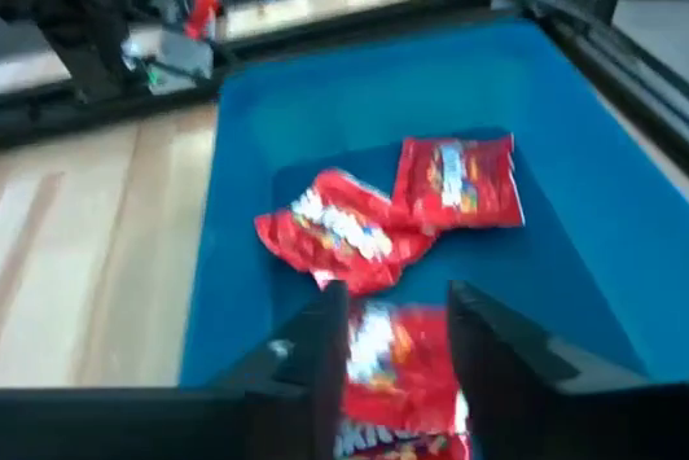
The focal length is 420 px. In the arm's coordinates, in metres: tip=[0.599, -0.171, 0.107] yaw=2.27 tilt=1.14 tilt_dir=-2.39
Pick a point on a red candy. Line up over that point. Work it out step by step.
Red candy: at (395, 369)
Spot straight below the gripper: (419, 413)
Offset right in the image ~ -0.008 m
Offset up in the image ~ 0.017 m
Image right, in the arm's axes = (cos(yaw), sin(yaw)) = (cos(2.27), sin(2.27)) = (-0.644, 0.765)
Image up, in the arm's axes = (-sin(yaw), cos(yaw)) = (-0.765, -0.644)
Move = offset right * image right + offset up * image up = -0.008 * (-0.644, 0.765) + 0.017 * (-0.765, -0.644) = (-0.008, -0.017) m
Goal = tip + move = (0.599, -0.171) + (-0.008, -0.017) = (0.591, -0.188) m
Length of the move = sqrt((-0.008)**2 + (-0.017)**2) = 0.019 m
Lined up already (within 0.02 m)? 0.019 < 0.02, so yes
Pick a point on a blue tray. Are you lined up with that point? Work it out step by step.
Blue tray: at (576, 195)
Spot straight below the gripper: (419, 413)
Offset right in the image ~ 0.091 m
Offset up in the image ~ 0.102 m
Image right, in the arm's axes = (cos(yaw), sin(yaw)) = (cos(2.27), sin(2.27)) = (-0.644, 0.765)
Image up, in the arm's axes = (-sin(yaw), cos(yaw)) = (-0.765, -0.644)
Move = offset right * image right + offset up * image up = 0.091 * (-0.644, 0.765) + 0.102 * (-0.765, -0.644) = (-0.137, 0.004) m
Goal = tip + move = (0.599, -0.171) + (-0.137, 0.004) = (0.462, -0.167) m
Length of the move = sqrt((-0.137)**2 + 0.004**2) = 0.137 m
Lined up (within 0.02 m)? 0.137 >= 0.02, so no
